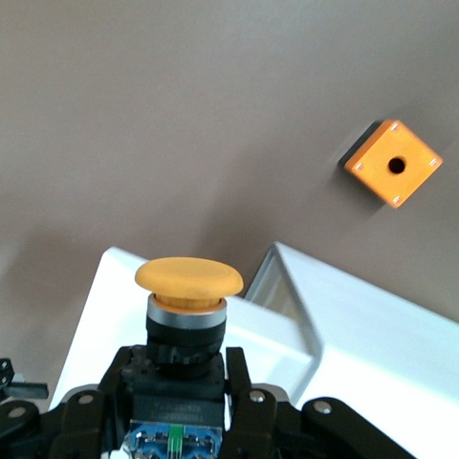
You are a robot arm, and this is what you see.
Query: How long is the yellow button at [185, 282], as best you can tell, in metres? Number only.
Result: 0.039
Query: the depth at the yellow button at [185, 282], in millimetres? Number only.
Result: 134
